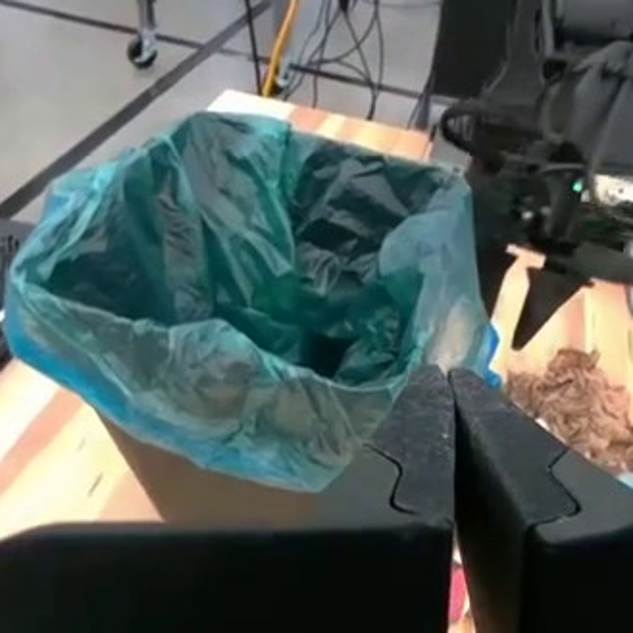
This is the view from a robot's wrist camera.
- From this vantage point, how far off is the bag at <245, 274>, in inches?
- 15.8 inches.
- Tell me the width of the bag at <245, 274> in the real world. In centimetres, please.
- 24.3 centimetres.
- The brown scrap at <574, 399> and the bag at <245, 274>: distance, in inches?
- 13.2 inches.
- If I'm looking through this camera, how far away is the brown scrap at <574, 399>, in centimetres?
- 58.0 centimetres.
